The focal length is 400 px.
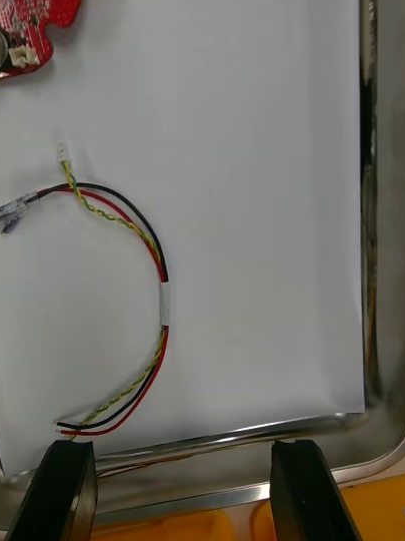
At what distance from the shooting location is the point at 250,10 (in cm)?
16.8

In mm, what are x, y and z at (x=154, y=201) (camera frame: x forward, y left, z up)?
(188, 23, 33)

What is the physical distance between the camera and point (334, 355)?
9.06 inches

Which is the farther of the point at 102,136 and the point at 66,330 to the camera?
the point at 66,330

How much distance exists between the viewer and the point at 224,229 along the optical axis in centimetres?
19.8

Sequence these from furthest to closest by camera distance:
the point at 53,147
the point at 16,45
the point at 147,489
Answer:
the point at 147,489, the point at 53,147, the point at 16,45

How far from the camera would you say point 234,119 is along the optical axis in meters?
0.18

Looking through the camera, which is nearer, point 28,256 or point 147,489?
point 28,256

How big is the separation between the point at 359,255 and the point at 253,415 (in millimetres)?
109

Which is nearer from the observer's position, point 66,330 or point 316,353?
point 66,330

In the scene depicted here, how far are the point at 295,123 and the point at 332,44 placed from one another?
3.7 cm

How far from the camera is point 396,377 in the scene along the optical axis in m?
0.22

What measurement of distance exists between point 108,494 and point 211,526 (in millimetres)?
75

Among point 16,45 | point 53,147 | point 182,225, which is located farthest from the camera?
point 182,225

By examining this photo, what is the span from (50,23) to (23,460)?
0.732 feet

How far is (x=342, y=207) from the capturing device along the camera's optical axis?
0.20 m

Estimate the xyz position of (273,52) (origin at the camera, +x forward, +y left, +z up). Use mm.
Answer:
(175, -32, 98)

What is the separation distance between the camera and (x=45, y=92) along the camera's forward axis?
16.6 cm

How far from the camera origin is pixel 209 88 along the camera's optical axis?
0.576ft

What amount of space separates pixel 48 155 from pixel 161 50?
2.69 inches

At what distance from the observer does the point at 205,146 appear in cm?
18.3

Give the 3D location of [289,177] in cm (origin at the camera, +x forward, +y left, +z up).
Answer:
(19.4, -4.2, 4.5)

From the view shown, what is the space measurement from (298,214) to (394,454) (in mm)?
140
